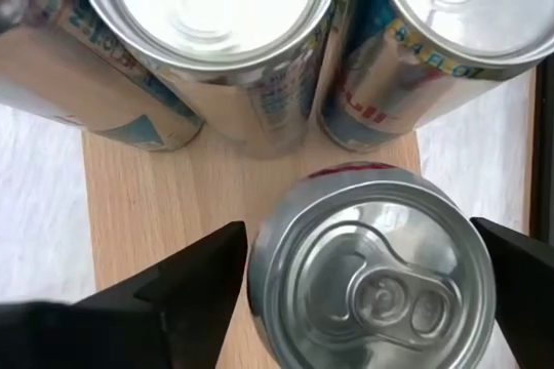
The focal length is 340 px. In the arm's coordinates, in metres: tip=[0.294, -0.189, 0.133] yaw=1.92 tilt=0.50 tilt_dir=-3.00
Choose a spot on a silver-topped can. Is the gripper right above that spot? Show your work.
Silver-topped can: pixel (373, 272)
Spot straight below the gripper: (351, 240)
Offset right in the image ≈ -0.002 m
Offset up in the image ≈ -0.006 m
Image right, in the arm's axes = (cos(yaw), sin(yaw)) = (cos(1.92), sin(1.92)) = (-0.342, 0.940)
Image up, in the arm's axes = (-sin(yaw), cos(yaw)) = (-0.940, -0.342)
Move = offset right × image right + offset up × image up = -0.002 × (-0.342, 0.940) + (-0.006) × (-0.940, -0.342) = (0.006, 0.000) m
New position = tip + move = (0.294, -0.189) + (0.006, 0.000) = (0.300, -0.189) m
Distance to move = √(0.006² + 0.000²) = 0.006 m
Lined up (within 0.02 m)? 0.006 < 0.02, so yes
